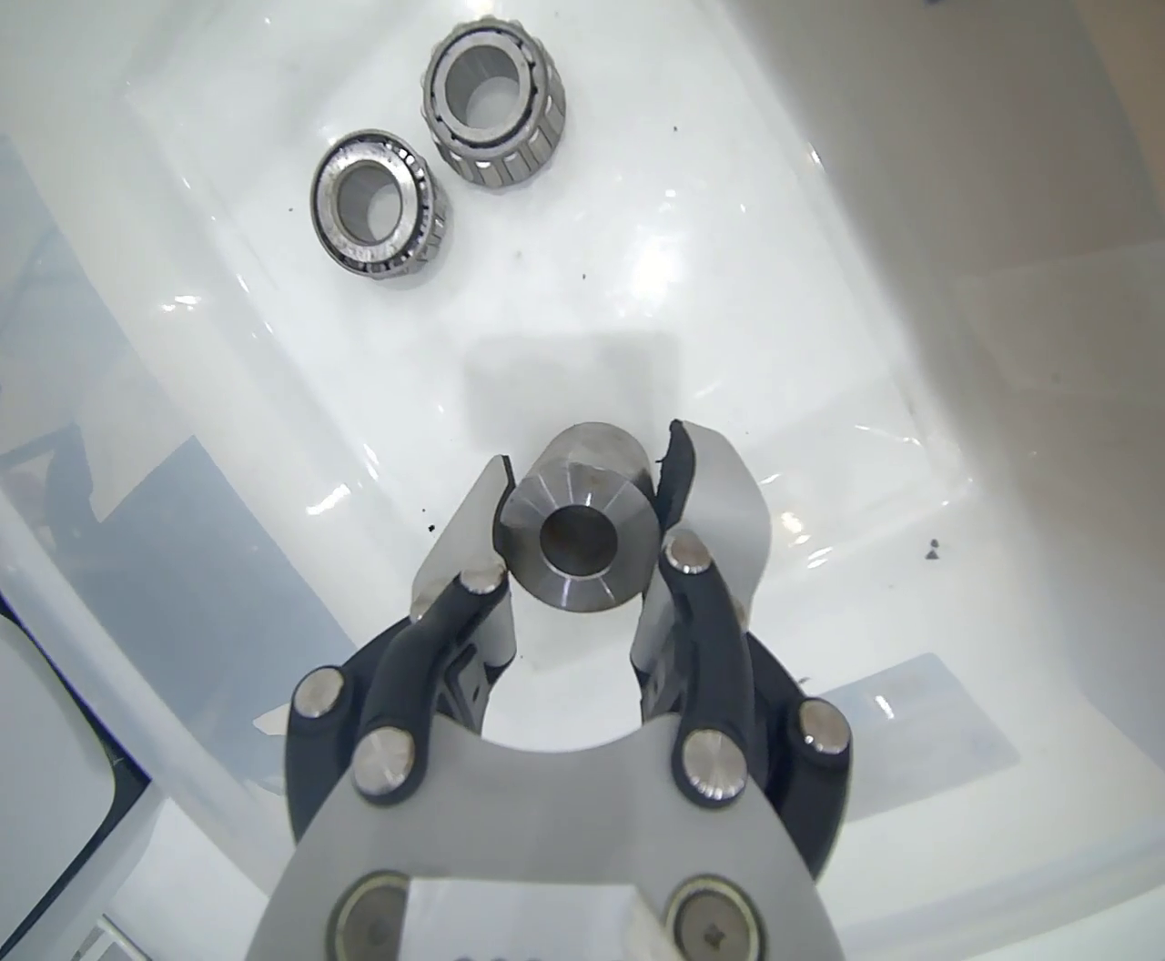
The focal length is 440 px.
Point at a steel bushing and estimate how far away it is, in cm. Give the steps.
Pixel: (583, 538)
Edge pixels: (498, 517), (655, 517)
Size in the image = 655 − 498 = 157 px
Real size ≈ 3.6 cm
Depth = focal length × real size ÷ size in the image = 440 × 3.6 ÷ 157 = 10.1 cm
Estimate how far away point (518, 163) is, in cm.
11.7
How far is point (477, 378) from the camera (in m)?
0.14
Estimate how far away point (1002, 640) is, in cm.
13.8
